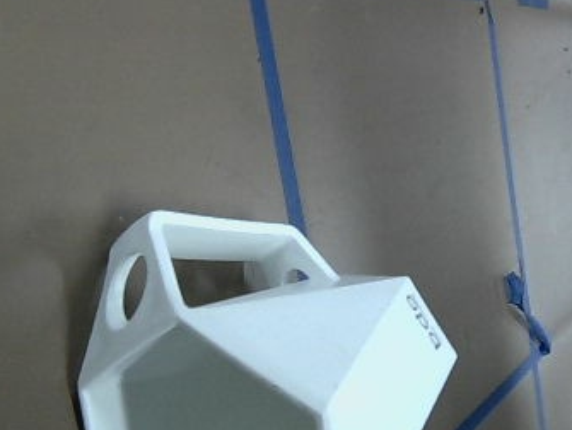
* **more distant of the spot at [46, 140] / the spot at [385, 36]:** spot at [385, 36]
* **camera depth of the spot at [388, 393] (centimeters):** 20.6
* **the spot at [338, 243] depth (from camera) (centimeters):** 32.5
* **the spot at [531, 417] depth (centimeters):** 53.6
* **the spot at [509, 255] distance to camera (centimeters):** 52.5
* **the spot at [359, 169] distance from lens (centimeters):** 34.6
